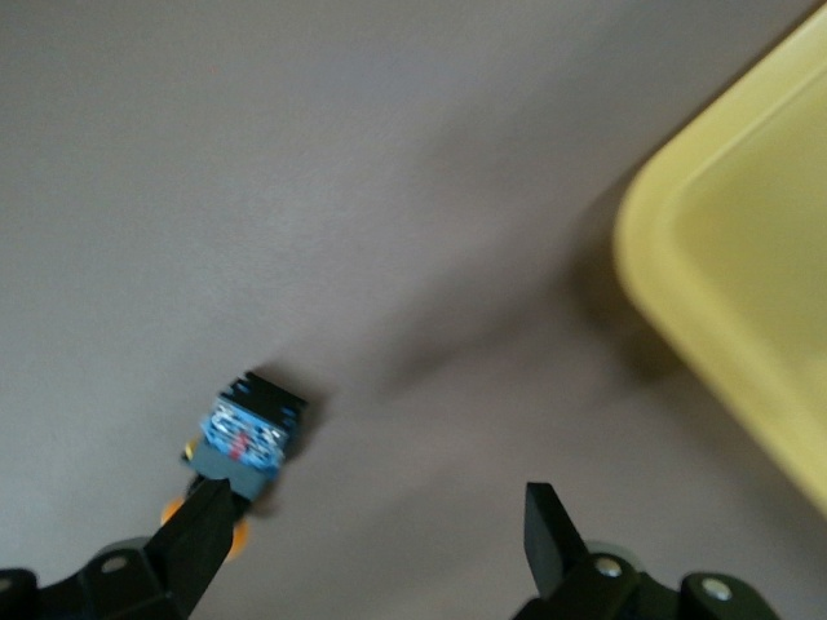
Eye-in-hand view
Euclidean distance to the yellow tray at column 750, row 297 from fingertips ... 15.8 cm
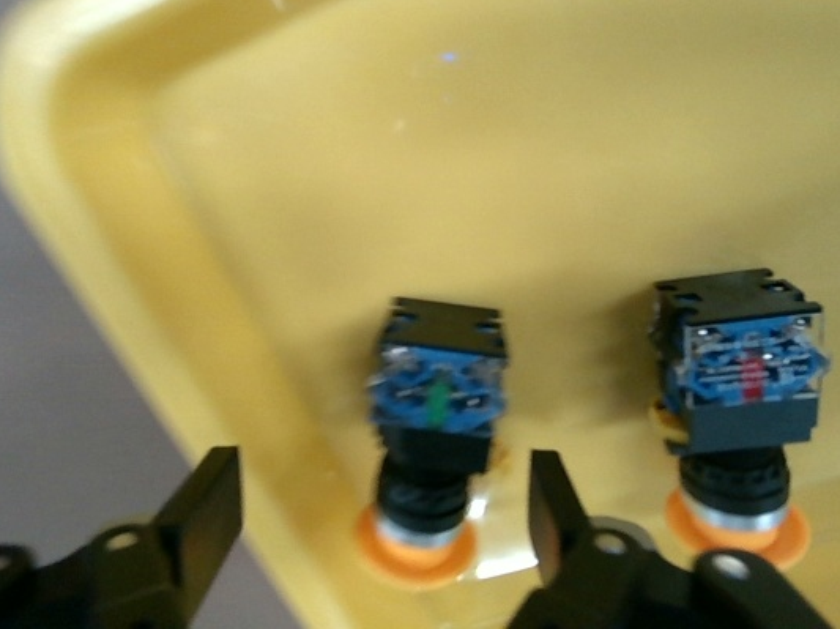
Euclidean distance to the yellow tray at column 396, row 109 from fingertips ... 9.9 cm
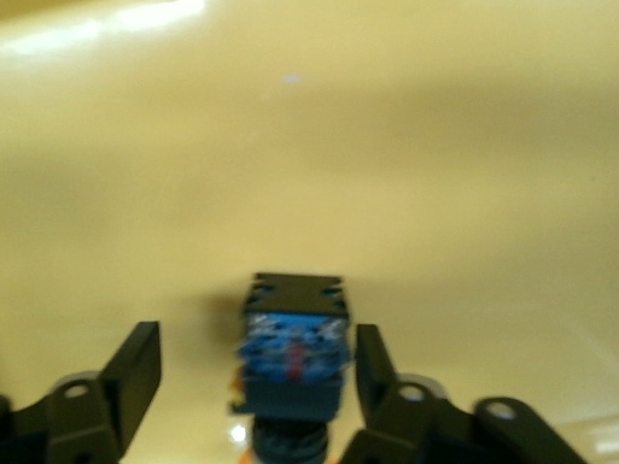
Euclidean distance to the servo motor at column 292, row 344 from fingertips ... 1.7 cm
